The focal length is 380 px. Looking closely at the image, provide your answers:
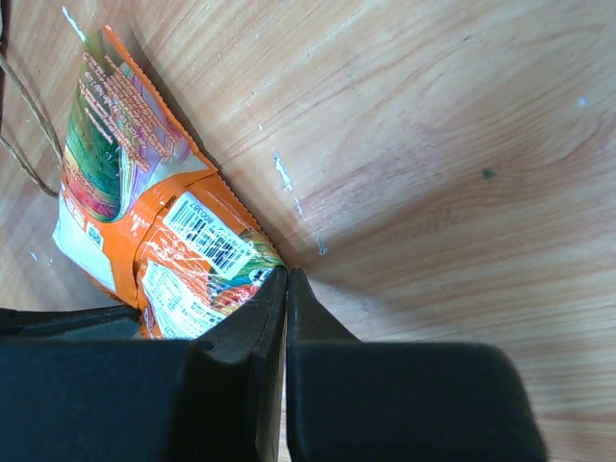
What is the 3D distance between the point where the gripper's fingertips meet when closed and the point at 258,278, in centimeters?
1.2

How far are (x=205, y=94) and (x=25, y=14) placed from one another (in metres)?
0.15

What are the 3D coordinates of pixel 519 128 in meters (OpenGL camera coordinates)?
(0.055, 0.026, -0.095)

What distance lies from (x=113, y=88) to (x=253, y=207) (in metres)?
0.08

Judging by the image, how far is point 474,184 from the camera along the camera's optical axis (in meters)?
0.10

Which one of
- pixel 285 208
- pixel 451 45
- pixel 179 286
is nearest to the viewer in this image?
pixel 451 45

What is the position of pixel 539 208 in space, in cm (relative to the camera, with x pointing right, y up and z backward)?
(6.2, 0.5, -9.8)

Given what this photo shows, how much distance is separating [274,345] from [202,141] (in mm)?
114

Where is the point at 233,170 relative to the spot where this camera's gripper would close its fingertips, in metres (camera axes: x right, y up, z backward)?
(-0.024, 0.044, -0.010)

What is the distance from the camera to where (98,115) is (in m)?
0.16

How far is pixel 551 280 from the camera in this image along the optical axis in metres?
0.10

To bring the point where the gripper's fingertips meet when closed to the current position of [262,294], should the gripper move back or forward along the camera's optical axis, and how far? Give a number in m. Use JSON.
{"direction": "back", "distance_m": 0.036}

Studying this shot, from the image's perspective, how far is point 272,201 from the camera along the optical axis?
0.497 feet

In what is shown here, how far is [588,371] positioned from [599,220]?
0.04 meters

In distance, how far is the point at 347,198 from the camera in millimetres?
131

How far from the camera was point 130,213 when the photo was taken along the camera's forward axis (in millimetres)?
166

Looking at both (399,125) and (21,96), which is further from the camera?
(21,96)

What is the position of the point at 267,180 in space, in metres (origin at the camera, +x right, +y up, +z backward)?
(-0.015, 0.019, -0.150)

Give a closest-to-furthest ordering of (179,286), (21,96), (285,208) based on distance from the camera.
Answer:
(285,208)
(179,286)
(21,96)

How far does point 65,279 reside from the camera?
12.69 inches

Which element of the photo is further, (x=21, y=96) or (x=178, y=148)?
(x=21, y=96)

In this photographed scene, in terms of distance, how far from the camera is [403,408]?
0.03 meters

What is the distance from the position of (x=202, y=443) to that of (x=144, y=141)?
0.14 m

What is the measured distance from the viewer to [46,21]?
203 millimetres

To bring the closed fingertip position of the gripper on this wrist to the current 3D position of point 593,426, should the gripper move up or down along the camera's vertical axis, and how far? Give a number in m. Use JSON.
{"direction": "down", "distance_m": 0.038}

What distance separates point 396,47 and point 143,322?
21.6cm

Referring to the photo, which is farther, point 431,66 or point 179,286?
point 179,286
